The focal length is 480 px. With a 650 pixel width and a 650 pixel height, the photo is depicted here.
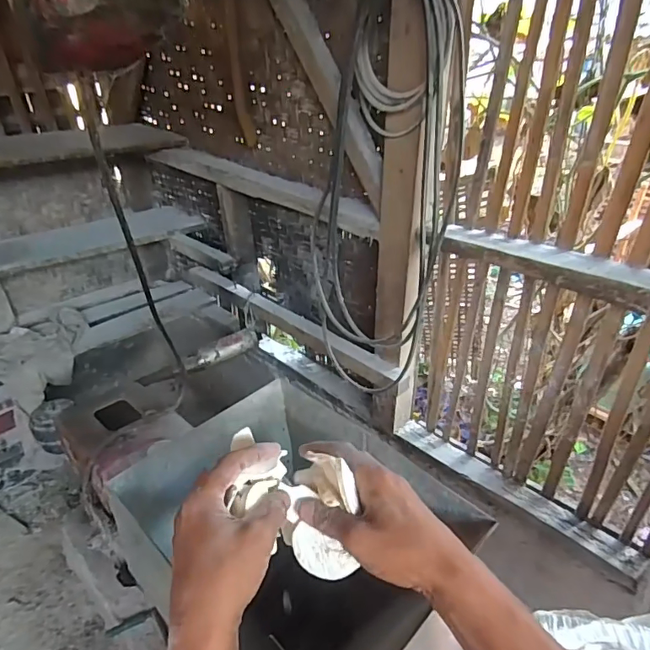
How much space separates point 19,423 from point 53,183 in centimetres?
89.8

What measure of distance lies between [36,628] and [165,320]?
3.648 ft

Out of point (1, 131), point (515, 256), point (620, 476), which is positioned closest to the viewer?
point (515, 256)

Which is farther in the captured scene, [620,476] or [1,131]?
[1,131]

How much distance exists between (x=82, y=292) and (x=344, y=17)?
1.532 m

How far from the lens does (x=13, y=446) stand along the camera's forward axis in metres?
1.639

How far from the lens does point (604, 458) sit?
3.509ft

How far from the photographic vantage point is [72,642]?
134.4 cm

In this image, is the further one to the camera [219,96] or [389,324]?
[219,96]

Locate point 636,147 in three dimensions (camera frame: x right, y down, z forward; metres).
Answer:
(0.524, -0.294, 0.824)

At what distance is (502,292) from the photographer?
42.15 inches

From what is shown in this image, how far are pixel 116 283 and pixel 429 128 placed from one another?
1627mm

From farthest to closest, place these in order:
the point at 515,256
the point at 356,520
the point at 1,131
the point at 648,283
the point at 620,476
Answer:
the point at 1,131 > the point at 620,476 > the point at 515,256 > the point at 648,283 > the point at 356,520

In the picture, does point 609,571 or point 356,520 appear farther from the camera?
point 609,571

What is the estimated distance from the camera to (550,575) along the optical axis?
1.160 meters

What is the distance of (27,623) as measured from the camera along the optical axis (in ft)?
4.555

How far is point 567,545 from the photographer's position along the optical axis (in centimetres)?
111.2

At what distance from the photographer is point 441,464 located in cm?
133.0

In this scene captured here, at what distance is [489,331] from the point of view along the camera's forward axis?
1133 millimetres

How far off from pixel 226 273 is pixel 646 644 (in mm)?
1443

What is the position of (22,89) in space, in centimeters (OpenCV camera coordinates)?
(-102.7, -78.9, 168.7)

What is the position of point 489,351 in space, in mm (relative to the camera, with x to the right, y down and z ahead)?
(400, 68, 1154)

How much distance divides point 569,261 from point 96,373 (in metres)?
1.941
